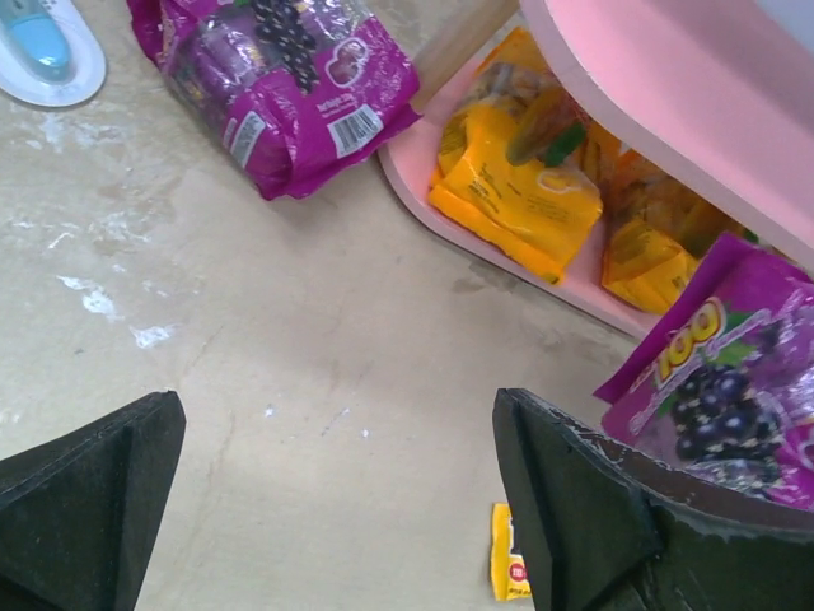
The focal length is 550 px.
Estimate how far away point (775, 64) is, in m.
0.375
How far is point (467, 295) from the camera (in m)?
0.452
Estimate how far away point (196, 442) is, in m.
0.331
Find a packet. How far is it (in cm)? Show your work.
Pixel: (523, 203)
Opposite edges: (458, 108), (600, 196)
Size in pixels = √((600 - 458)² + (196 - 108)²) = 167 px
Real size ≈ 13.0 cm
Depth = focal length × real size / size in pixels = 550 × 13.0 / 167 = 42.8 cm
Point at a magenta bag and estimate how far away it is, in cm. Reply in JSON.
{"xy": [290, 73], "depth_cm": 34.0}
